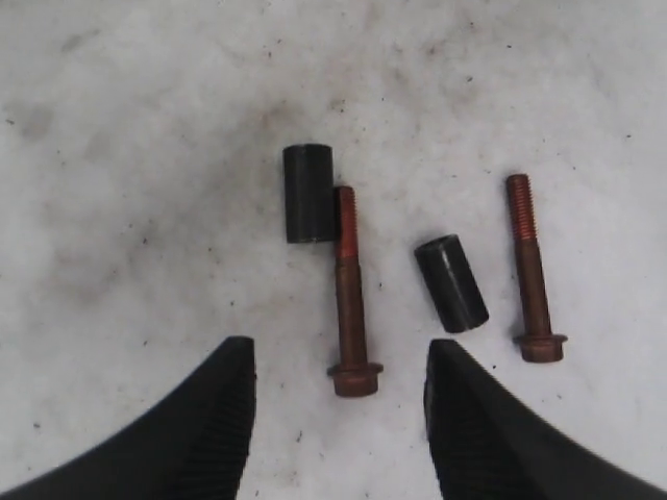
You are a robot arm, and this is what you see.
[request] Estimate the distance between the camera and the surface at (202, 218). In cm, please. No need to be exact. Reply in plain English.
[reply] Depth: 18 cm.
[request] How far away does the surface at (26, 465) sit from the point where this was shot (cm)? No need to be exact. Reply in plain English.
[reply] 16 cm from the camera.
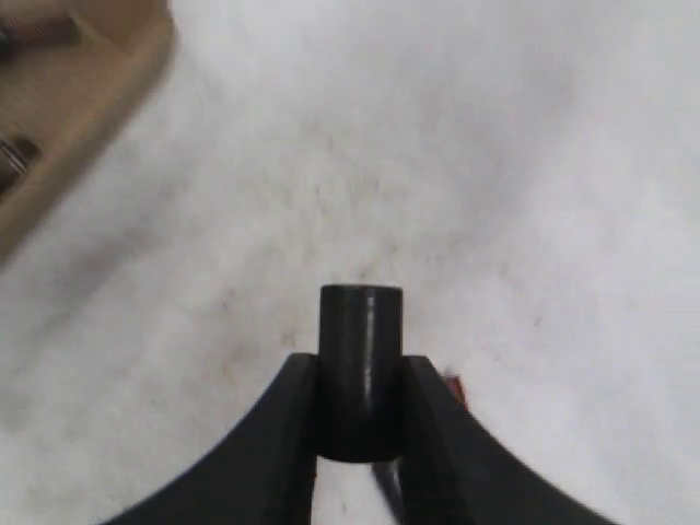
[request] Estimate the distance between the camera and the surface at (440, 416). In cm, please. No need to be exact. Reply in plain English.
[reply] Depth: 9 cm.
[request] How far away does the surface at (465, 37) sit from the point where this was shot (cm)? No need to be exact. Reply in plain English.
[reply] 31 cm from the camera.
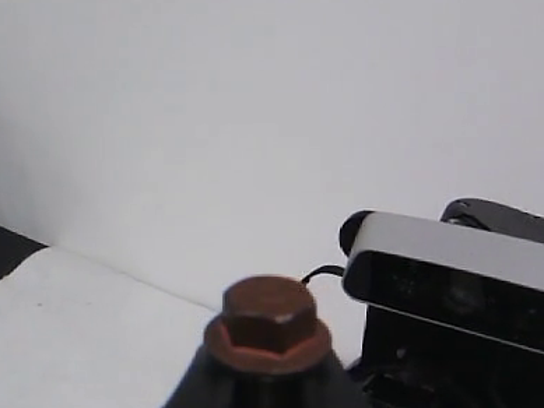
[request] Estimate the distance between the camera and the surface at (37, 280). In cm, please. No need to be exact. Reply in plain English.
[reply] Depth: 76 cm.
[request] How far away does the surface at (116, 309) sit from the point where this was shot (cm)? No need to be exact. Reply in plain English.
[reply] 75 cm from the camera.
